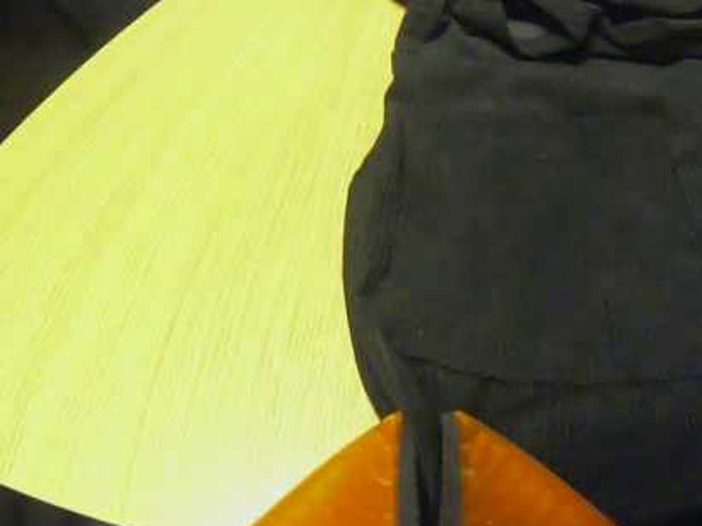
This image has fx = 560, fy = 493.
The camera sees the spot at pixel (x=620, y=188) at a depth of 8.0 in.
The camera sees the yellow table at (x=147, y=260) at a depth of 8.5 in.
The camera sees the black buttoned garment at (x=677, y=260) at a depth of 6.8 in.
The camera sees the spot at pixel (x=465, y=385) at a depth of 6.2 in.
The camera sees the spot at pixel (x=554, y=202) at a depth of 8.0 in.
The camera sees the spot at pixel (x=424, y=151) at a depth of 9.3 in.
